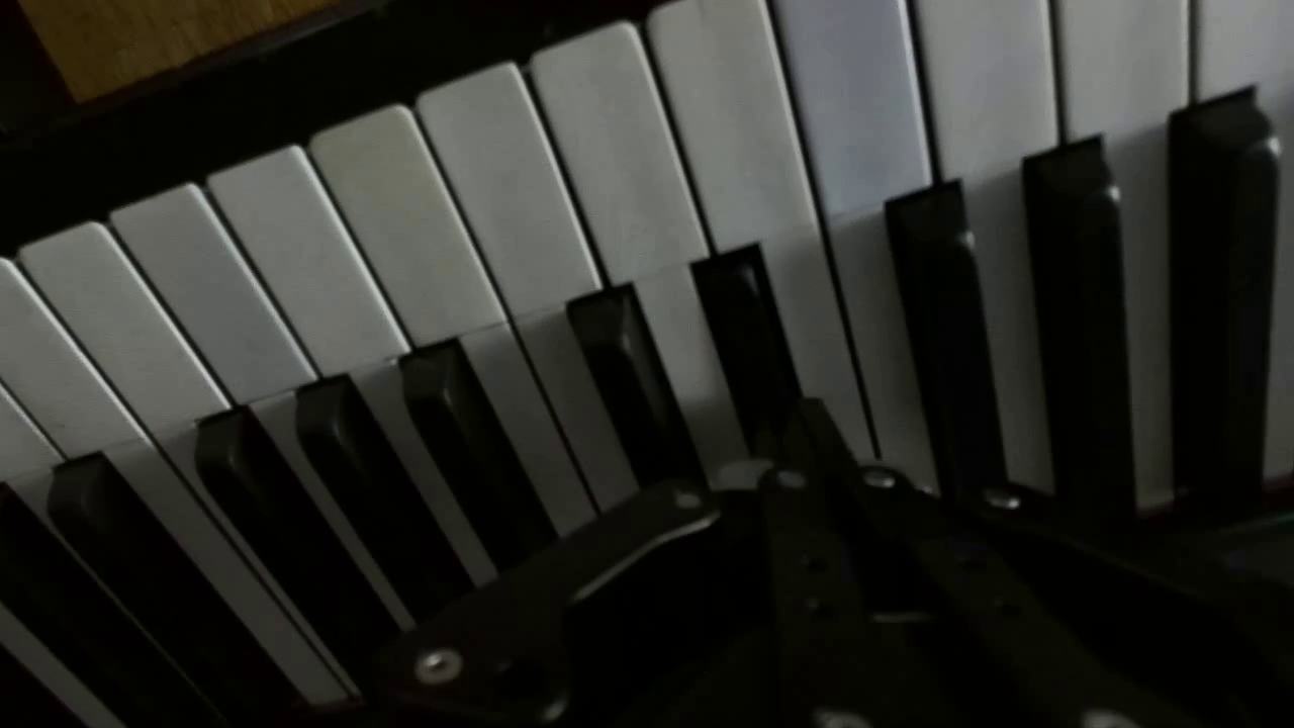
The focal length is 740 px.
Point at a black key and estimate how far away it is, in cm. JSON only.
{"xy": [465, 438], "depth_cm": 16.3}
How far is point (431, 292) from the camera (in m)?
0.16
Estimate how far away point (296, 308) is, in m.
0.16
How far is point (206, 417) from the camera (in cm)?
17.3
